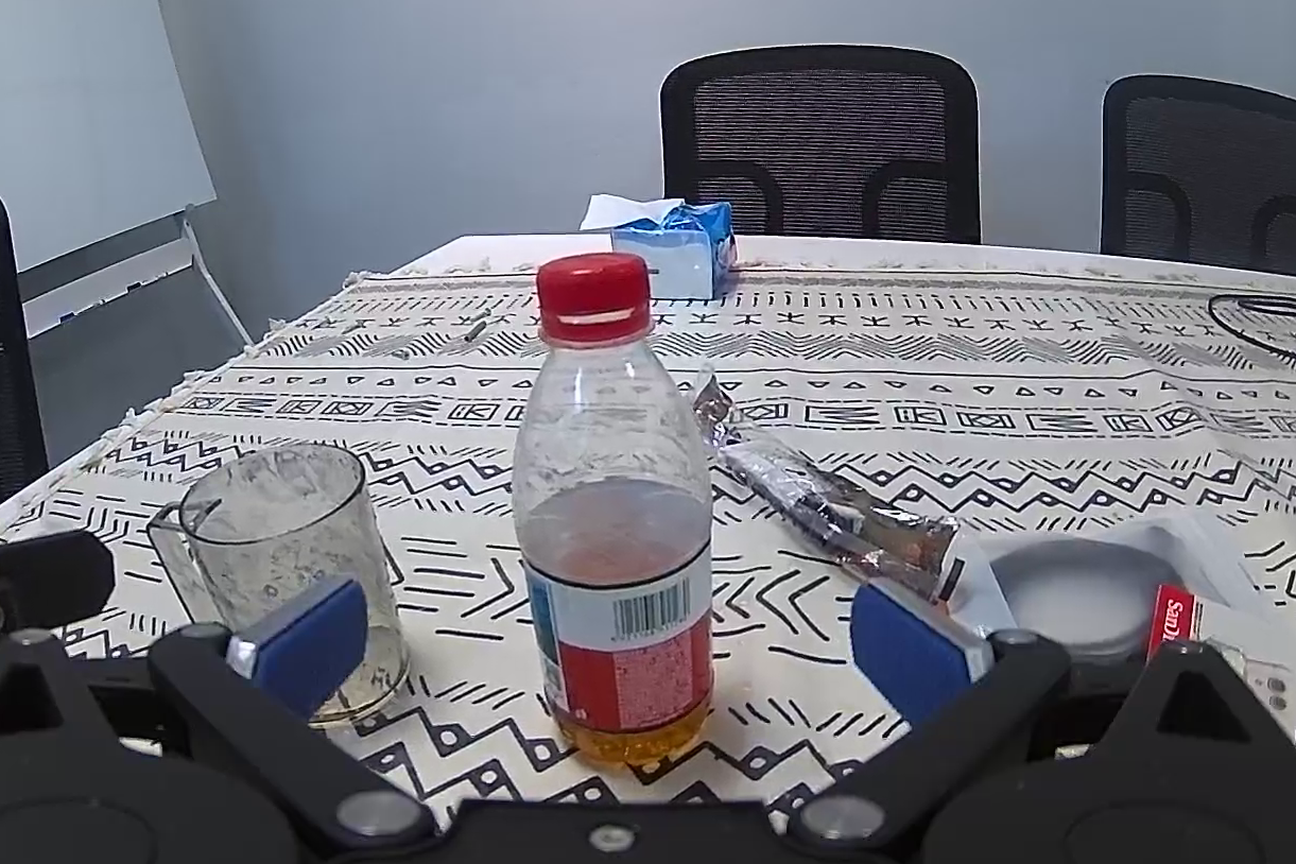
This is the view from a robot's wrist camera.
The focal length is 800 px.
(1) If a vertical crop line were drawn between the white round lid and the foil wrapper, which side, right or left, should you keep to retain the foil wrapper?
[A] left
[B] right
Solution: A
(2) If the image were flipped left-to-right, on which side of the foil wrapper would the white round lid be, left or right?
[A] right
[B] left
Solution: B
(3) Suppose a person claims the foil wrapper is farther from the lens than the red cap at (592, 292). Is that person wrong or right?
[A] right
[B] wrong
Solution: A
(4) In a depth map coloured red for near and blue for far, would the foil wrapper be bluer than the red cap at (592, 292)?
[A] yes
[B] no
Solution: A
